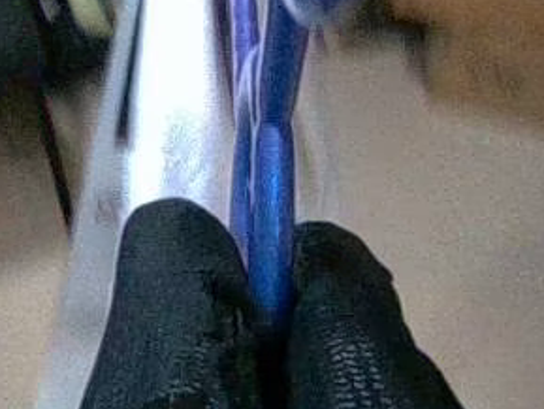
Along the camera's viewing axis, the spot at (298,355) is 7.2 cm out.
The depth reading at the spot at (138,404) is 6.2 cm.
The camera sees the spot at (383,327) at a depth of 7.3 cm.
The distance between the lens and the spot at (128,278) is 7.8 cm.
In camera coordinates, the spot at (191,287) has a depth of 7.4 cm.
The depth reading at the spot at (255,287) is 8.1 cm.
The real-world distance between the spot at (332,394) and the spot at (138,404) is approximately 1.6 cm.
